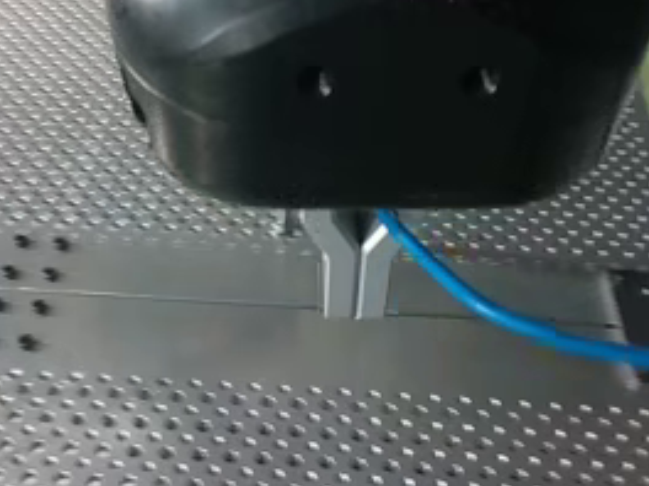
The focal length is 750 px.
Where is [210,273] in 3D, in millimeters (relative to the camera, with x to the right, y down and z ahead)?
(-86, 23, 556)

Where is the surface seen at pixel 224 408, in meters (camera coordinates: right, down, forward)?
(-0.065, 0.108, 0.482)

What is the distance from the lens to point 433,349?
523 mm

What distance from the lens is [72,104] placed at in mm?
674

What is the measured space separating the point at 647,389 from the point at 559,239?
0.138m

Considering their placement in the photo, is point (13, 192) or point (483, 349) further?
point (13, 192)

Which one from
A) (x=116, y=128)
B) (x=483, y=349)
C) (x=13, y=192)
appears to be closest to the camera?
(x=483, y=349)

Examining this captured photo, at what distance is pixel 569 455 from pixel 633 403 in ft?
0.211

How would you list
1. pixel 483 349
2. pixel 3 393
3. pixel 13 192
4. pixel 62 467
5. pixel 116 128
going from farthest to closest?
pixel 116 128, pixel 13 192, pixel 483 349, pixel 3 393, pixel 62 467

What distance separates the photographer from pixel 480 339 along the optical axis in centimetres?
53.1

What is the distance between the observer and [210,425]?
0.474 m

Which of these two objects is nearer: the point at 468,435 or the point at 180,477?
the point at 180,477

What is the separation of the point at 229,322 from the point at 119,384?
87 mm

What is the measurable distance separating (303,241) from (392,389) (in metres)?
0.144

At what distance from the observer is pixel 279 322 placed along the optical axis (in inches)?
20.84

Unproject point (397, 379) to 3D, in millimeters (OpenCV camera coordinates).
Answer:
(49, 93, 505)

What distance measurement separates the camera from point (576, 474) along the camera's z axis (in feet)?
1.544

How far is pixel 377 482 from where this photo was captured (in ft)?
1.513

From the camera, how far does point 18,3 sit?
77.4 centimetres

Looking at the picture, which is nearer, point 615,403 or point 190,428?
point 190,428

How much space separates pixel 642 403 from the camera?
0.507 m

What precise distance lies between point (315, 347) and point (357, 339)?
0.100 ft

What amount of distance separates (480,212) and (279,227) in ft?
0.544
